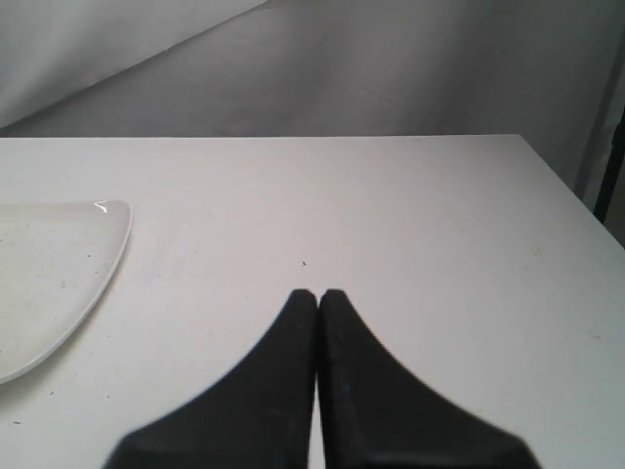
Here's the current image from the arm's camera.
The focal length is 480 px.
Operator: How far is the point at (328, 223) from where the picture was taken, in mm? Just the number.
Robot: 486
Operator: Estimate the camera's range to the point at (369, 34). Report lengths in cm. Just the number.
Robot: 77.4
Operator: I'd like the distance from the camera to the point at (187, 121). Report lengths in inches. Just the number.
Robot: 34.9
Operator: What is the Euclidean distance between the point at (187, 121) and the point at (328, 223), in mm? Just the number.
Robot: 503
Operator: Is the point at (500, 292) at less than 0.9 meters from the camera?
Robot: Yes.
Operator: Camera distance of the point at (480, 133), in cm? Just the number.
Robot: 82.5
